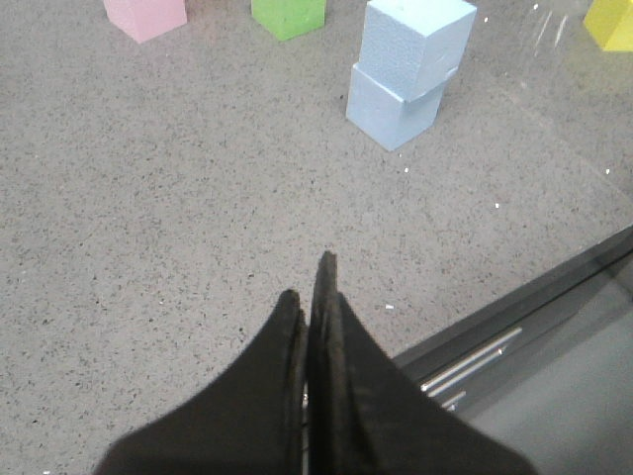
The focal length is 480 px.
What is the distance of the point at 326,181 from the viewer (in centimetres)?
41.1

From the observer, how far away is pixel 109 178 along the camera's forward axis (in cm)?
40.1

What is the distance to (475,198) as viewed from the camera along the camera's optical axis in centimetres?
40.8

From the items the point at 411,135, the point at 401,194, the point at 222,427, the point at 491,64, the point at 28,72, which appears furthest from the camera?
the point at 491,64

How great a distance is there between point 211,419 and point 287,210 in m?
0.328

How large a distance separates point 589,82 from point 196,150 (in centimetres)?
41.1

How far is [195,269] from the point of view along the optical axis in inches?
13.87

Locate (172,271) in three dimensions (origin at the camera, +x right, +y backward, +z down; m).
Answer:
(-0.104, -0.351, 0.040)

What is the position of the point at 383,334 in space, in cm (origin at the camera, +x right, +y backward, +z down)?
(4.5, -32.9, 8.1)

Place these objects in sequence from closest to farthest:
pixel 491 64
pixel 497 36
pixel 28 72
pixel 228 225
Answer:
pixel 228 225 → pixel 28 72 → pixel 491 64 → pixel 497 36

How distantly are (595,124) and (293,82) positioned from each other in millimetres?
298

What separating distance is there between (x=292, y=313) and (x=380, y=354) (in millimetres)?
26

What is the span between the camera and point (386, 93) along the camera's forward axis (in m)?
0.396

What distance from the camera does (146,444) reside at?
2.21 inches

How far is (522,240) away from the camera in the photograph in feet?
1.259

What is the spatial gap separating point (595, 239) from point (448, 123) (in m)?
0.162

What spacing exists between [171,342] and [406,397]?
27.3 cm

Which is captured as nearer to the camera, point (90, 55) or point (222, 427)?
point (222, 427)

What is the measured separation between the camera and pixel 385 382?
3.07 inches

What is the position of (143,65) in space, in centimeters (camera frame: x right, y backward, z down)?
(-17.5, -49.4, -15.1)

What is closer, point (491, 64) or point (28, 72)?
point (28, 72)

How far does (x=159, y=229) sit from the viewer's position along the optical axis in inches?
14.66

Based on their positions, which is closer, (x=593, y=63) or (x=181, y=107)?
(x=181, y=107)
